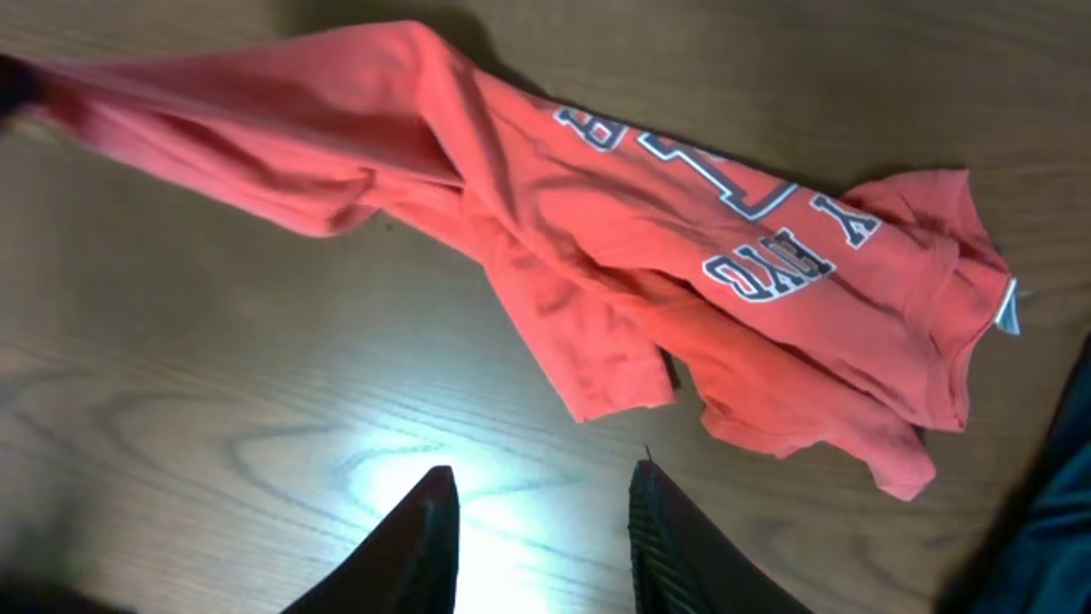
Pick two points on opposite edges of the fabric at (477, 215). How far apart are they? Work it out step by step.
Real span ≈ 56.1 cm
Edges: (45, 99), (969, 349)
Span in the image = √((969 - 45)² + (349 - 99)²) = 957 px
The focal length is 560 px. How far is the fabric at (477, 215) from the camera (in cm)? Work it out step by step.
Depth = focal length · real span / span in the image = 560 · 56.1 / 957 = 32.8 cm
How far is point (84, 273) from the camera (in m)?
0.459
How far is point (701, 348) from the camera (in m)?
0.369
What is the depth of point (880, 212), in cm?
39.0
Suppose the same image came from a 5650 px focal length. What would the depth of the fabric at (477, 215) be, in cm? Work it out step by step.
Depth = focal length · real span / span in the image = 5650 · 56.1 / 957 = 331.2 cm
